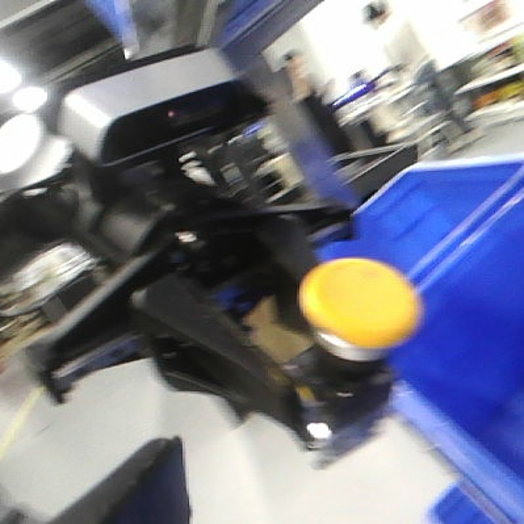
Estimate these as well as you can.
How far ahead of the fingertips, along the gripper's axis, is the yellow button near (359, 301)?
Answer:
93 millimetres along the approach axis.
